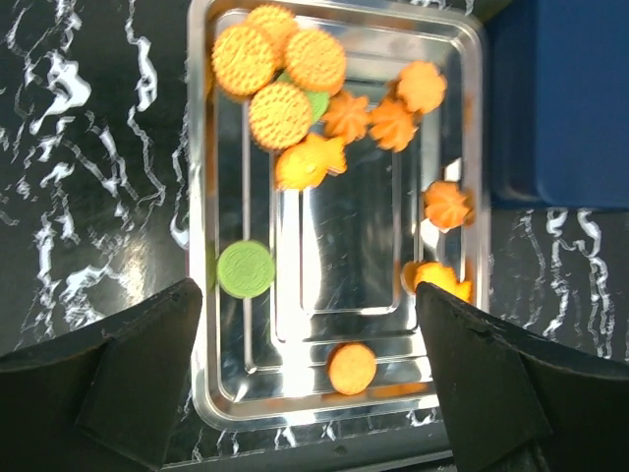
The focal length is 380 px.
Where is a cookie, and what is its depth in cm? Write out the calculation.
Location: (280, 116)
Edge pixels: (251, 129), (309, 100)
Span in the image = √((309 − 251)² + (129 − 100)²) = 65 px
Real span ≈ 4.9 cm
Distance = focal length × real span / span in the image = 380 × 4.9 / 65 = 28.6 cm
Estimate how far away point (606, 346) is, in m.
0.398
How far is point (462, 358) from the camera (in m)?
0.106
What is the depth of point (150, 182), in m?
0.287
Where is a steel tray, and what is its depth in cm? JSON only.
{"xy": [339, 265], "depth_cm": 32.4}
